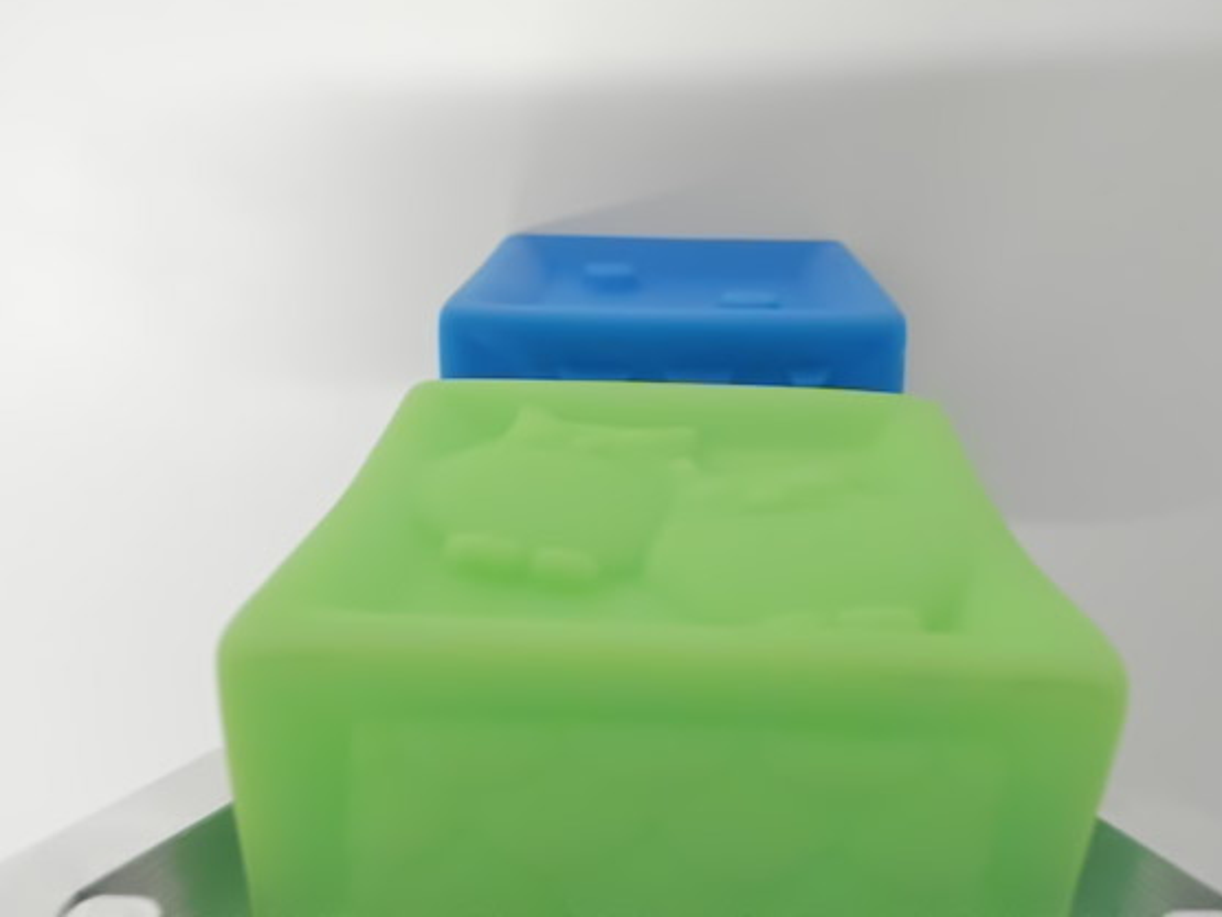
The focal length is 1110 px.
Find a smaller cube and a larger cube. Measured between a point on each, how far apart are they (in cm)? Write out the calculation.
Smaller cube: pixel (673, 315), depth ≈ 12.7 cm
Larger cube: pixel (669, 676), depth ≈ 7.0 cm
Difference in the image plane ≈ 2.7 cm
Depth difference = 12.7 - 7.0 = 5.7 cm
Distance = sqrt(difference in the image plane^2 + depth difference^2) = sqrt(2.7^2 + 5.7^2) = 6.3 cm
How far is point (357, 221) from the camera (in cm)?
17.5
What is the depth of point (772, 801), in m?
0.073
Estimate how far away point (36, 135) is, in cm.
17.2
